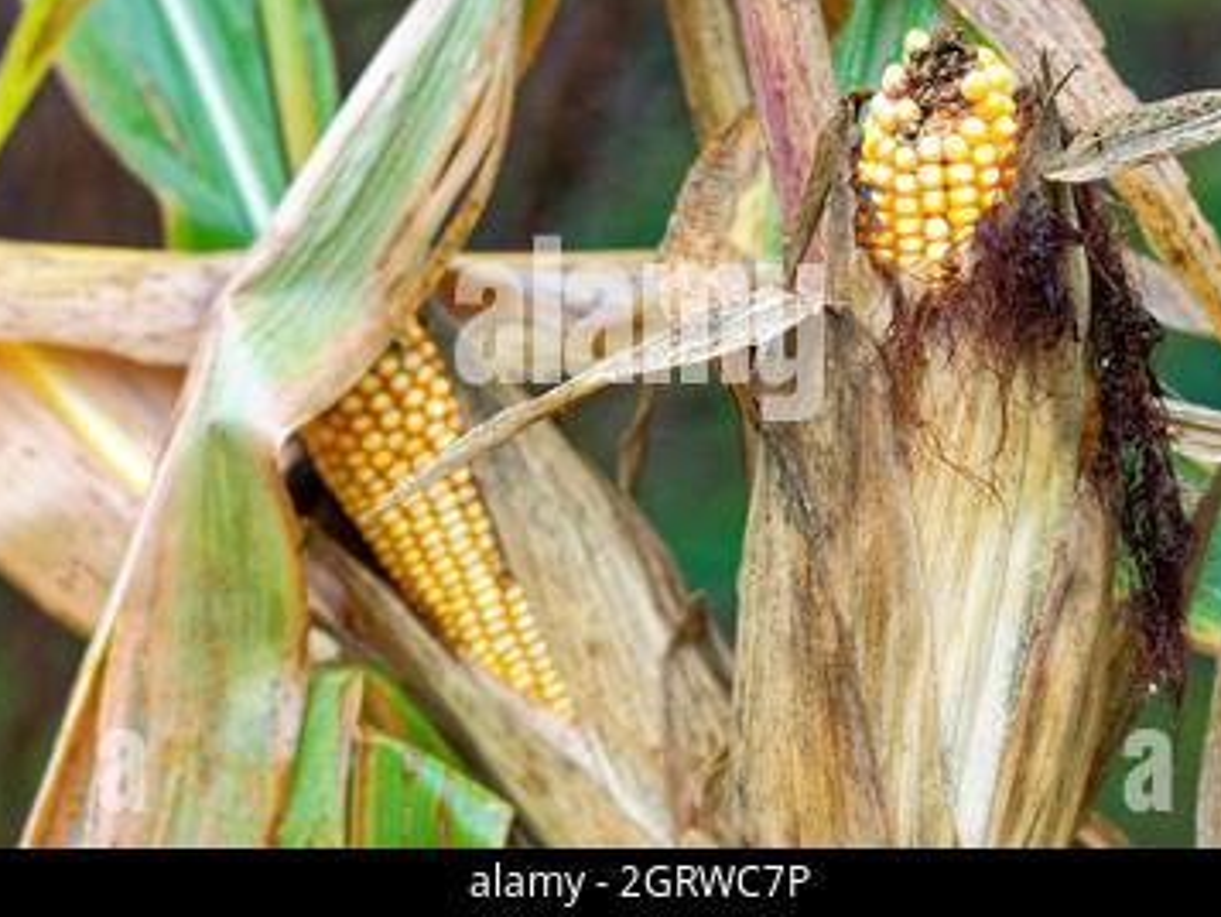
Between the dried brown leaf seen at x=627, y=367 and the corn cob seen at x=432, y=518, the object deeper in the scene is the corn cob.
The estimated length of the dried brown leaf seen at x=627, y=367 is 10cm.
